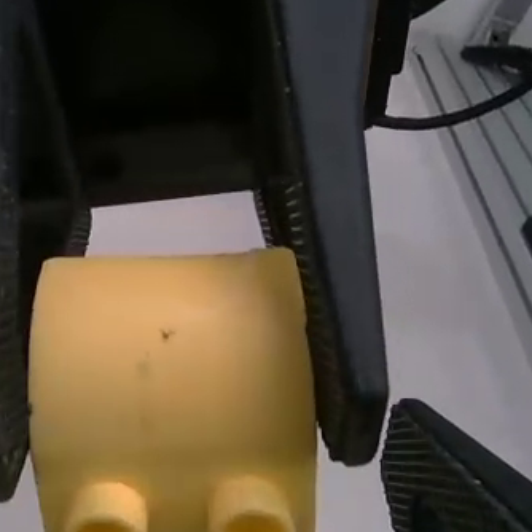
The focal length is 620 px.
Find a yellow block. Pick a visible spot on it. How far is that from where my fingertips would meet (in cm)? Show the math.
Where the fingertips would meet: pixel (185, 438), depth ≈ 9.5 cm
Yellow block: pixel (174, 376), depth ≈ 7.0 cm
Forward = object depth - fingertip depth = 7.0 - 9.5 = -2.5 cm
Right of the fingertips ≈ -0.1 cm
Down from the fingertips ≈ -1.6 cm
Total distance = sqrt(forward^2 + right^2 + down^2) = sqrt((-2.5)^2 + (-0.1)^2 + (-1.6)^2) = 3.0 cm
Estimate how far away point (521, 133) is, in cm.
67.2
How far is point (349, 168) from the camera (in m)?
0.066
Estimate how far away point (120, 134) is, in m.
0.127
